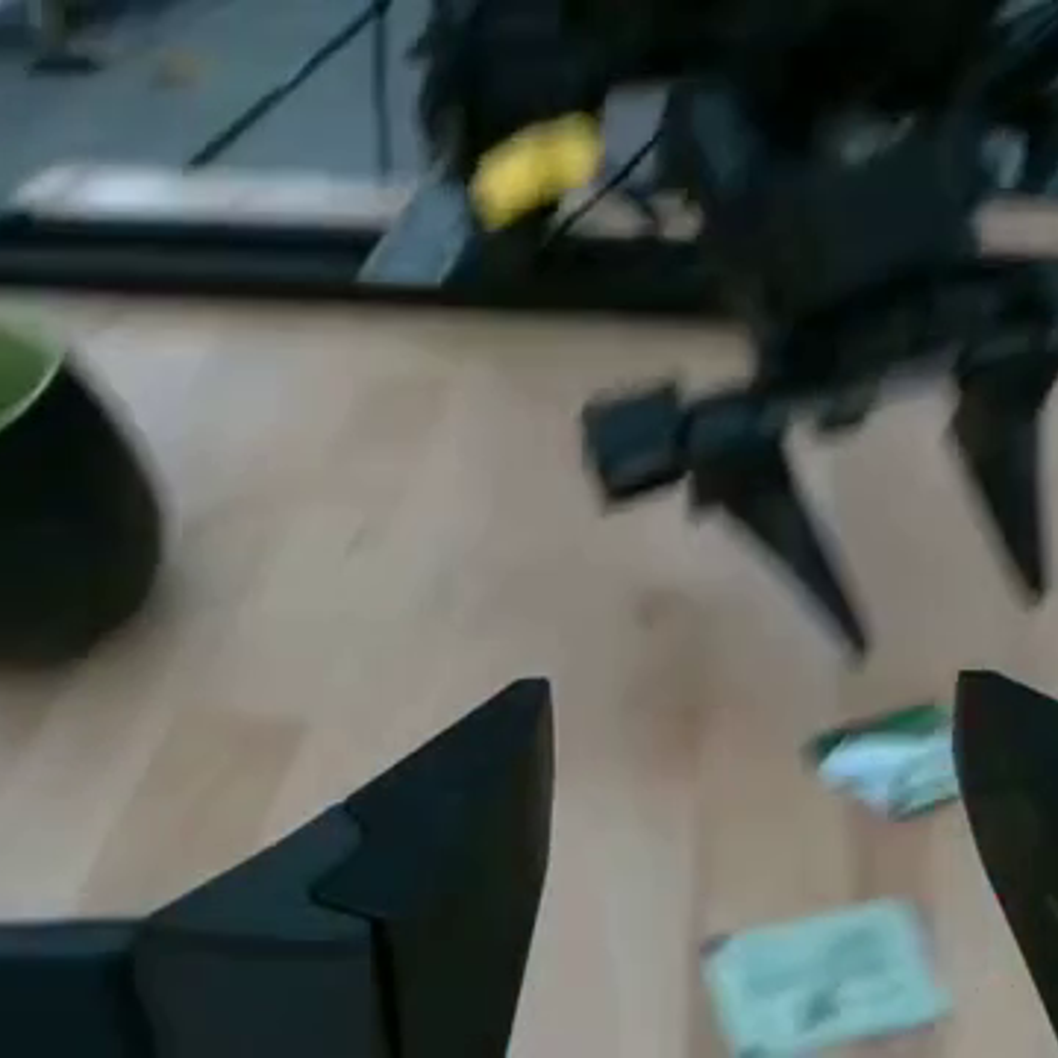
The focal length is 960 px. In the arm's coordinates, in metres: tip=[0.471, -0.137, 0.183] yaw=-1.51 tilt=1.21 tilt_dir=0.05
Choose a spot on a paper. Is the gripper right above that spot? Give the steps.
Paper: at (818, 983)
Where the gripper would land: below the image
Error right in the image ≈ 0.040 m
Error up in the image ≈ 0.051 m
Image right, in the arm's axes = (cos(yaw), sin(yaw)) = (cos(-1.51), sin(-1.51)) = (0.061, -0.998)
Image up, in the arm's axes = (-sin(yaw), cos(yaw)) = (0.998, 0.061)
Move = error right × image right + error up × image up = 0.040 × (0.061, -0.998) + 0.051 × (0.998, 0.061) = (0.053, -0.037) m
New position = tip + move = (0.471, -0.137) + (0.053, -0.037) = (0.524, -0.174) m
Distance to move = √(0.053² + (-0.037)²) = 0.065 m
Lined up (within 0.02 m)? 0.065 ≥ 0.02, so no
